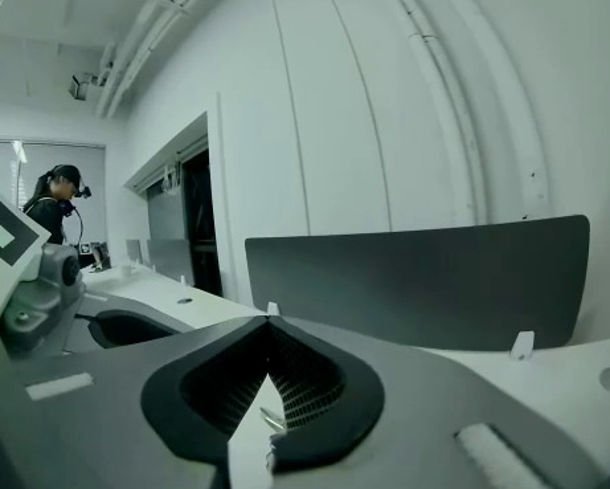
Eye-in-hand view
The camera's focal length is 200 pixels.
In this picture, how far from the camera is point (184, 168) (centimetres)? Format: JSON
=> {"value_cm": 150.3}
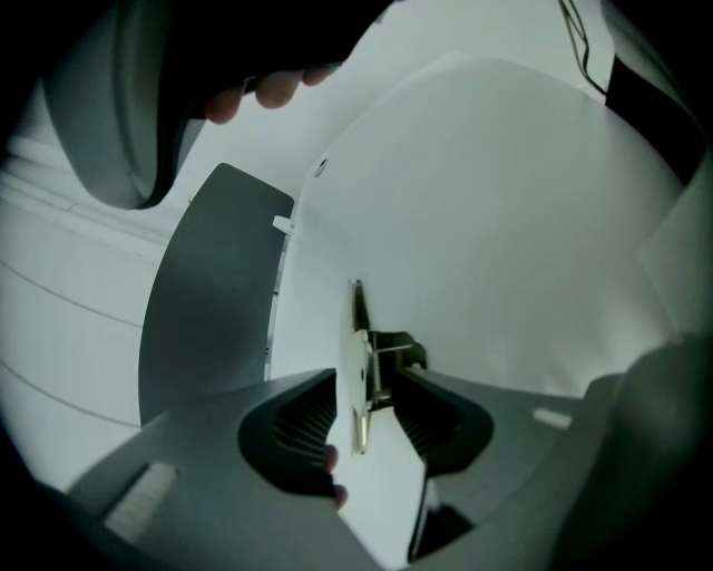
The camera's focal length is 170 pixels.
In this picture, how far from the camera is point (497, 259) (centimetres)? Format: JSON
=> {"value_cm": 8.8}
